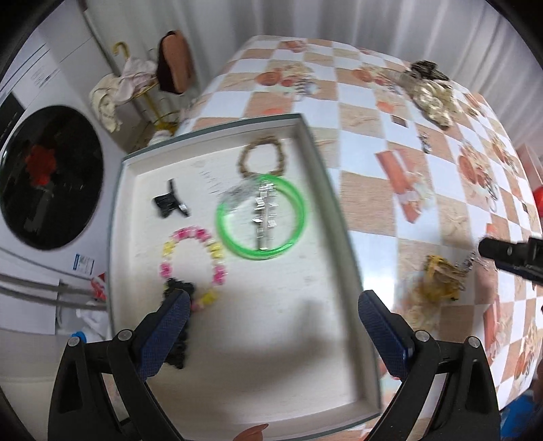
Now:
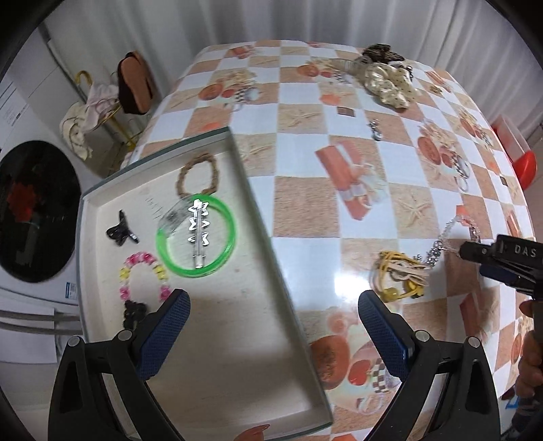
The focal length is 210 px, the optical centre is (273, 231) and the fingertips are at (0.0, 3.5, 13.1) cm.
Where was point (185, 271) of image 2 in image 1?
[245, 252]
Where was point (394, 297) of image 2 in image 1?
[436, 298]
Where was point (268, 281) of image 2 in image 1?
[333, 271]
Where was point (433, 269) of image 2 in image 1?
[466, 277]
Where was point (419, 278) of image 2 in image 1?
[456, 283]
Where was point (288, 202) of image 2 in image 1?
[352, 197]
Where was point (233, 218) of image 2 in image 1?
[303, 203]
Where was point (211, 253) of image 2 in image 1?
[277, 236]
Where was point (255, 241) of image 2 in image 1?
[323, 230]
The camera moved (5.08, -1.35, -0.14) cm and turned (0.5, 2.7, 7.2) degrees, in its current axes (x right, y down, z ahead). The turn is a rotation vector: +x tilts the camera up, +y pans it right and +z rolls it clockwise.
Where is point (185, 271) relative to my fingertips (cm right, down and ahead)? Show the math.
In image 1: (245, 252)
Lens distortion: too large to triangulate
Depth ≈ 17.0 cm
Right of the camera ≈ -7.8 cm
Down from the camera ≈ 3.5 cm
Offset = (right, down, depth) - fingertips = (-7.8, 3.5, 17.0) - (0.0, 3.5, 13.1) = (-7.8, 0.0, 3.9) cm
Would the fingertips close on that exact spot? no
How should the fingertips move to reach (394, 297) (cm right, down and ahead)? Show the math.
In image 1: (436, 298)
Lens distortion: too large to triangulate
Depth ≈ 16.2 cm
Right of the camera ≈ 10.9 cm
Down from the camera ≈ 6.0 cm
Offset = (right, down, depth) - fingertips = (10.9, 6.0, 16.2) - (0.0, 3.5, 13.1) = (10.9, 2.5, 3.1) cm
Would the fingertips close on that exact spot? no
